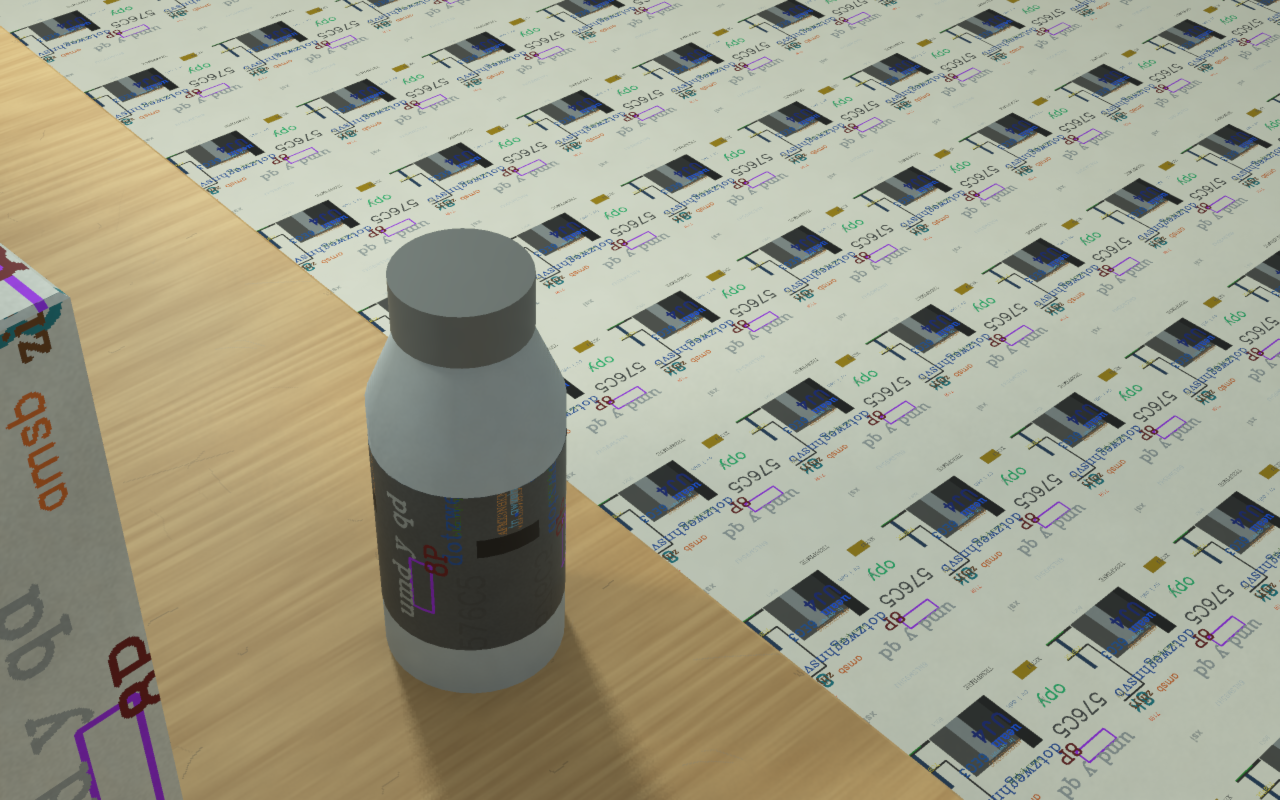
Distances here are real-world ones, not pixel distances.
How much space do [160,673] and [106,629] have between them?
18.0 centimetres

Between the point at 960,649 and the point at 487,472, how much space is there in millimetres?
920

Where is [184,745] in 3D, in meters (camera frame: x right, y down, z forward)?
(-0.102, 0.077, 0.390)

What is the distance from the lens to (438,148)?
5.554 ft

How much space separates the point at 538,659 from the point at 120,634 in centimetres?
18.0

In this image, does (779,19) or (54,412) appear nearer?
(54,412)

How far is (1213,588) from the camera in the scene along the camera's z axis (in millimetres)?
1281

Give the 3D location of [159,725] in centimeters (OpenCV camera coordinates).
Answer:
(-6.9, 4.7, 25.0)

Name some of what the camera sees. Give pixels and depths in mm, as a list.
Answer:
- bottle [468,465]: 357 mm

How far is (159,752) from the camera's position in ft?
0.830

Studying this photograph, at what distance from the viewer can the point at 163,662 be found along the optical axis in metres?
0.407

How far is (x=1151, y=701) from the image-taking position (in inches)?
47.16

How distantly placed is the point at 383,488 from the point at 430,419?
27 millimetres

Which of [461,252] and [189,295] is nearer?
[461,252]

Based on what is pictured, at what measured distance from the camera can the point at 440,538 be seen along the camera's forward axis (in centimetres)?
37.1

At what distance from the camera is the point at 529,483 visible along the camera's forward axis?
367 millimetres

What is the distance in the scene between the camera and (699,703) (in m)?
0.404

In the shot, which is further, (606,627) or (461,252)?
(606,627)
